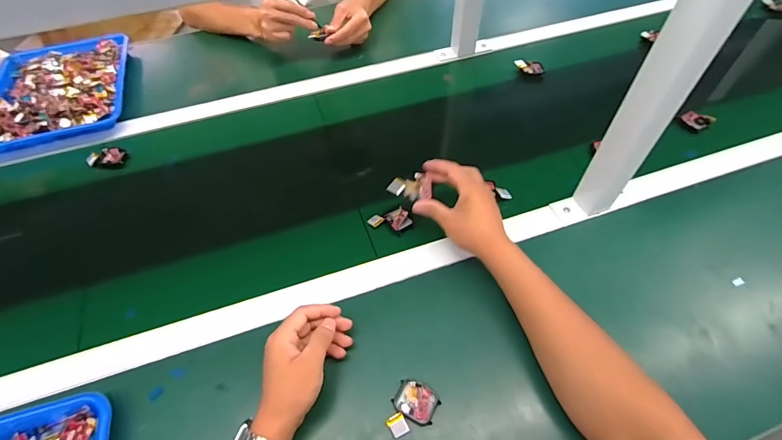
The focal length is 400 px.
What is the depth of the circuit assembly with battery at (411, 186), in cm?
53.4
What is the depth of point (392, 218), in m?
0.58
